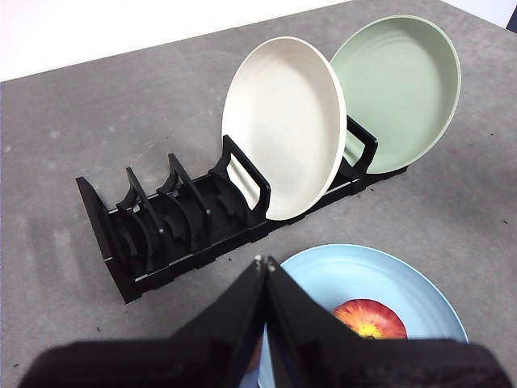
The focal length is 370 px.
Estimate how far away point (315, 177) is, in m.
0.387
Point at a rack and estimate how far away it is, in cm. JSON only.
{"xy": [198, 232], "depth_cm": 40.4}
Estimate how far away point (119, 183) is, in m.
0.489
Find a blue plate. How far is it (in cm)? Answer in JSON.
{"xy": [336, 274], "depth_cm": 39.3}
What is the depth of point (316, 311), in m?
0.090
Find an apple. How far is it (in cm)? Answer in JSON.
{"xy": [374, 321], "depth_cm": 30.4}
